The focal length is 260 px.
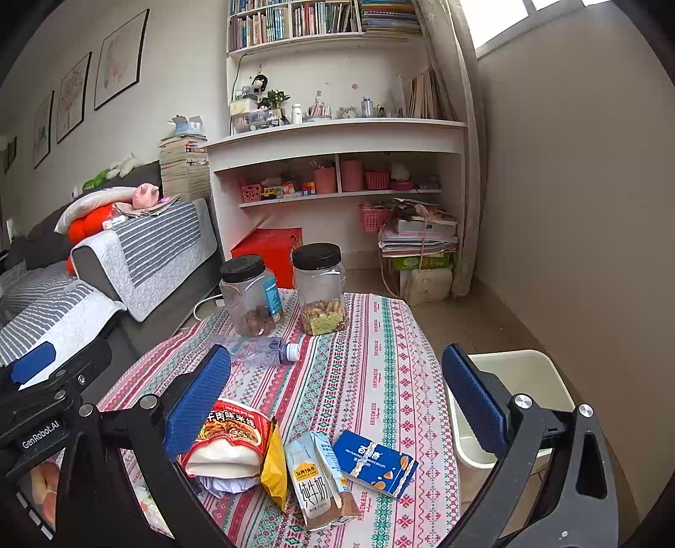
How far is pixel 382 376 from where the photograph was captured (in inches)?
16.11

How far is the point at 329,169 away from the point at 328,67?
616mm

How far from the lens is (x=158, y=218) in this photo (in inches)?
32.78

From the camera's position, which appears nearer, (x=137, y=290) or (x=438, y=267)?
(x=137, y=290)

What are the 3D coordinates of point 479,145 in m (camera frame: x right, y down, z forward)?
(0.555, -0.510, 0.824)

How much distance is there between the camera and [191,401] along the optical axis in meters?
0.07

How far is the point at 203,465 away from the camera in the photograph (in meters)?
0.19

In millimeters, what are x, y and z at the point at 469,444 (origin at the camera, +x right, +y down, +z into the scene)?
(296, 384, 438)

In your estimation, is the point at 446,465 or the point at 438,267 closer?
the point at 446,465

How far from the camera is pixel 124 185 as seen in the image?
98.8 centimetres

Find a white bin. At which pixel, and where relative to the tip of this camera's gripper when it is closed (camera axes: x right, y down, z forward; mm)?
(538, 372), offset (389, 155, 239)

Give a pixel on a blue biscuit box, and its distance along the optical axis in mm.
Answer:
[375,461], 251 mm

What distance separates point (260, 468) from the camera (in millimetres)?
220

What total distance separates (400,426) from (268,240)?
3.372 ft

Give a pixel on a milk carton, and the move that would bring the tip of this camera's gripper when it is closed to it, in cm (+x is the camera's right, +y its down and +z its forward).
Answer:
[317, 481], offset (-2.5, 19.4, 9.2)

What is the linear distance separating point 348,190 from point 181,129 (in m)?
0.93

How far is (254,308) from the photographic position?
0.51 m

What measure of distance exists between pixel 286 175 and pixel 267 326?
0.90 meters

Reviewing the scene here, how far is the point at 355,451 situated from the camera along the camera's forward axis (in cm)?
26.9

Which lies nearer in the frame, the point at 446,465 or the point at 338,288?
the point at 446,465
